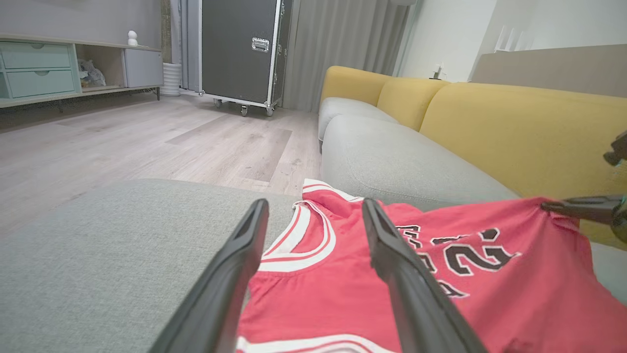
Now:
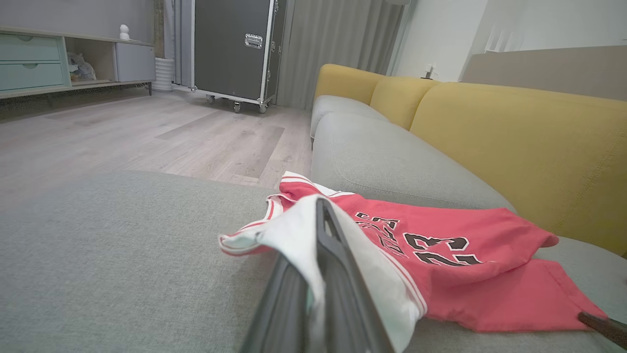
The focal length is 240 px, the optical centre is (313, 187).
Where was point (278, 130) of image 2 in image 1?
[286, 133]
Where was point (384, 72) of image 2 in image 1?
[390, 73]
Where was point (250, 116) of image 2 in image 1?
[257, 120]
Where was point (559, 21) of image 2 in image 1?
[571, 19]
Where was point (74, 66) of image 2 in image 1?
[84, 73]
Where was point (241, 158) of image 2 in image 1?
[251, 161]
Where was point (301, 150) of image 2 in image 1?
[309, 153]
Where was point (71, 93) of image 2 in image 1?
[82, 99]
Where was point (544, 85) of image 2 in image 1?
[558, 84]
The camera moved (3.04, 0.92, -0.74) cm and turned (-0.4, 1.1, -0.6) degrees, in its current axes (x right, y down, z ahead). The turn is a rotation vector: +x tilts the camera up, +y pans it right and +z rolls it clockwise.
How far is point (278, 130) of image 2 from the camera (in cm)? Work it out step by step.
Same point in image 1: (286, 133)
Lens distortion: small
Without the rotation = (286, 133) rotated by (0.4, -1.1, 0.6) degrees = (282, 131)
Parallax in x = 282 - 278 = 4 px, too small to triangulate
Estimated depth ≈ 216.2 cm
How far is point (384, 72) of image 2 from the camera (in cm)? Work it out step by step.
Same point in image 1: (390, 73)
Lens distortion: small
Without the rotation = (390, 73) rotated by (0.4, -1.1, 0.6) degrees = (386, 72)
Parallax in x = 386 - 384 = 2 px, too small to triangulate
Estimated depth ≈ 331.9 cm
